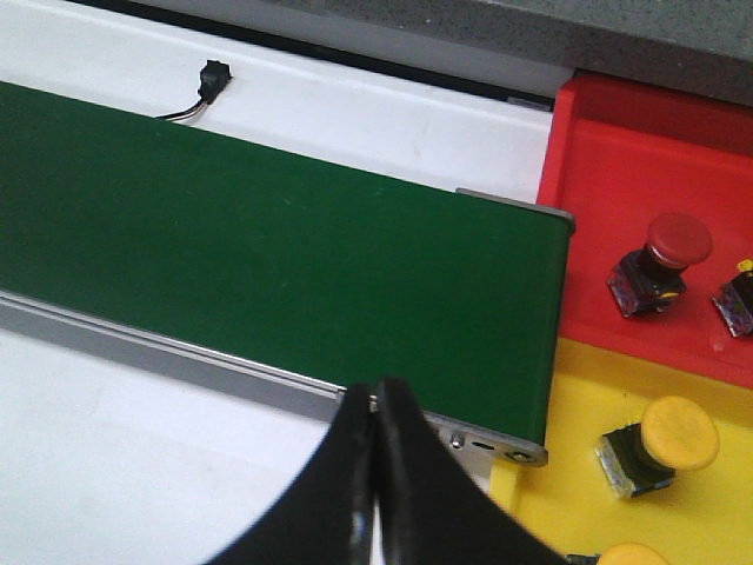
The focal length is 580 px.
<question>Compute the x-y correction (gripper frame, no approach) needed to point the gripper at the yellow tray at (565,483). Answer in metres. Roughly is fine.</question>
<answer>Right 0.11 metres and down 0.17 metres.</answer>
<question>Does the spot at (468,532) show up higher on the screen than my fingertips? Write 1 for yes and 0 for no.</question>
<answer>0.</answer>
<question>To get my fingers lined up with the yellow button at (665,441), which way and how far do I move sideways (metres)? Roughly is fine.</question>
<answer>Right 0.14 metres.</answer>
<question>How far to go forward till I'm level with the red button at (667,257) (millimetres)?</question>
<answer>234 millimetres.</answer>
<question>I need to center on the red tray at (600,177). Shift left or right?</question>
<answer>Right.</answer>
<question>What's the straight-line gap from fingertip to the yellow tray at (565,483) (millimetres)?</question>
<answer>275 millimetres.</answer>
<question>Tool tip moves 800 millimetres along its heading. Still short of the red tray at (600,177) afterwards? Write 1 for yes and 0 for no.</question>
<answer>0</answer>
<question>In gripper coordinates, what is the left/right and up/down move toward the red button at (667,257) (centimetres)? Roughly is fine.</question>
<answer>Right 17 centimetres and down 5 centimetres.</answer>
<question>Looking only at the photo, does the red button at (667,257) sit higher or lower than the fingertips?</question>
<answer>Higher.</answer>
